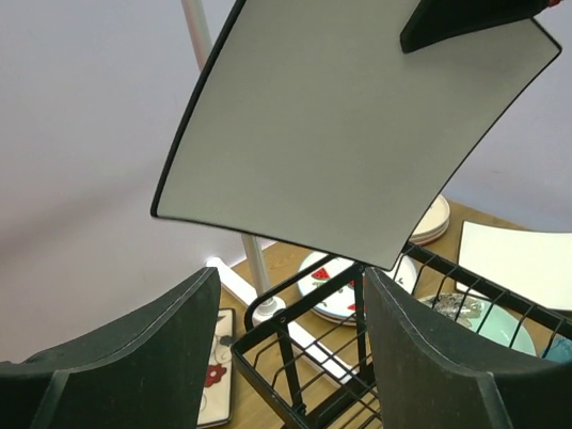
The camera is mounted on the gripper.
> Is the spot at pixel [486, 327] farther from the camera than the spot at pixel [496, 153], or is it the other way around?
spot at pixel [496, 153]
> How far from the camera would you say the spot at pixel [69, 174] is in inches? Just the number.
23.5
> What's the camera's distance to the spot at pixel [396, 112] in inches? Just the number.
11.2
> Is the spot at pixel [505, 158] nearer the camera than the spot at pixel [399, 310] is? Reply YES or NO.
NO.
> Find the distance between the spot at pixel [440, 238] and the camera. (in inches) Just the number.
31.9
> What's the length of the vector from the spot at pixel [486, 327] to the spot at pixel [399, 310] in inches? Just the number.
22.7
